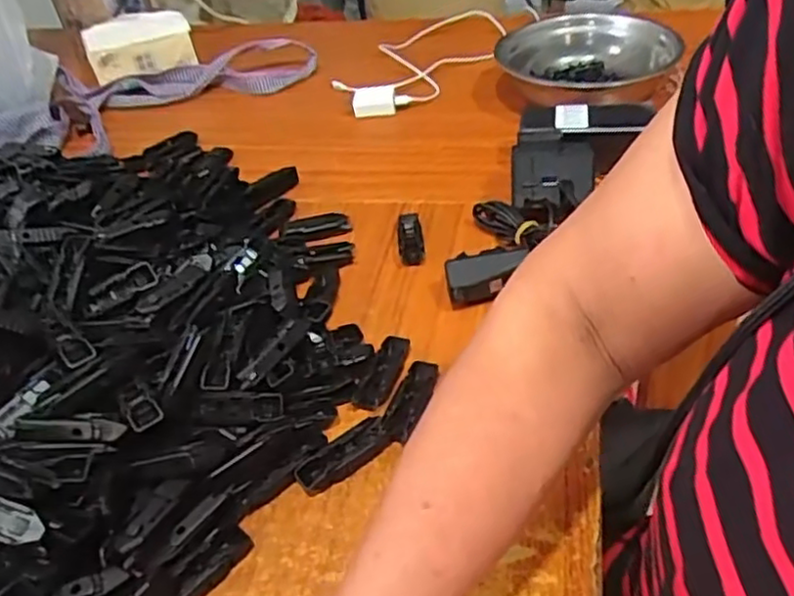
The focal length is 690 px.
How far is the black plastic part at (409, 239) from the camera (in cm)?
61.4
